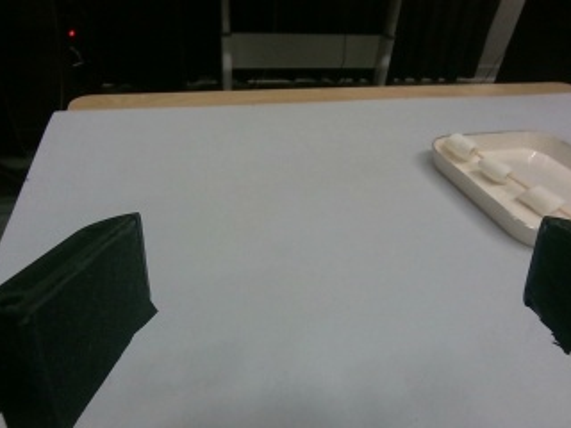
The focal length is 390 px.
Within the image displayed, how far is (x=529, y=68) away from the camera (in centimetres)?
131.3

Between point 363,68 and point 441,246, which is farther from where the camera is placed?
point 363,68

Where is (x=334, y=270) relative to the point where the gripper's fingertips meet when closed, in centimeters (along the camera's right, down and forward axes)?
(1.7, 2.8, 12.9)

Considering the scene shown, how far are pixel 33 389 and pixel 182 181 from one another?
0.260 metres

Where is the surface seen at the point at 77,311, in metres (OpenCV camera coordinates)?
(-0.035, 0.017, 0.067)

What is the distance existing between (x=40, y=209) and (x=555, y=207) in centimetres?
38.1

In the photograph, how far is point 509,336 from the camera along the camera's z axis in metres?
0.208

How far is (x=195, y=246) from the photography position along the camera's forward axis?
0.252 meters

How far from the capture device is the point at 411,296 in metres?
0.228

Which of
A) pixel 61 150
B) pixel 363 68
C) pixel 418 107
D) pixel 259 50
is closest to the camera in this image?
pixel 61 150

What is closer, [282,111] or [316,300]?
[316,300]

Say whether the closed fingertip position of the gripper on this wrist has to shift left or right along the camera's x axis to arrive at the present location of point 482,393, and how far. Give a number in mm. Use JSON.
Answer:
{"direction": "right", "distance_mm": 81}

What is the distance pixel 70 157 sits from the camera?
1.080ft

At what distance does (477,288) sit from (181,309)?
17.8 centimetres

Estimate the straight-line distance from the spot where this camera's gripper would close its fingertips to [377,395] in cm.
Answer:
10.6

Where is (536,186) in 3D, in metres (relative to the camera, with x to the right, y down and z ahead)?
(0.204, -0.023, 0.306)

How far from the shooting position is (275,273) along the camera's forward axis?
237mm

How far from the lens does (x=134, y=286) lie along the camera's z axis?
0.277 feet

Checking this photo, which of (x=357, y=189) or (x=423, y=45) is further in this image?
(x=423, y=45)

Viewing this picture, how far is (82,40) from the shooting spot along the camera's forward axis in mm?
1569

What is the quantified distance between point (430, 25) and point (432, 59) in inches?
8.41

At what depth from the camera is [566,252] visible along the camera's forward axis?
74 millimetres

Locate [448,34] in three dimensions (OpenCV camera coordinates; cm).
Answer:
(99.3, -109.0, 230.6)

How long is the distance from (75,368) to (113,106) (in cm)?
45.3

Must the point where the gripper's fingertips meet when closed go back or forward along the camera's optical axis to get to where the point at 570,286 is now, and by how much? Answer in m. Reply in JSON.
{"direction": "back", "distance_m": 0.040}

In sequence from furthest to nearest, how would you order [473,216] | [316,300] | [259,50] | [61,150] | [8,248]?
[259,50] → [61,150] → [473,216] → [8,248] → [316,300]

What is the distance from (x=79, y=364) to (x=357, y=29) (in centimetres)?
196.5
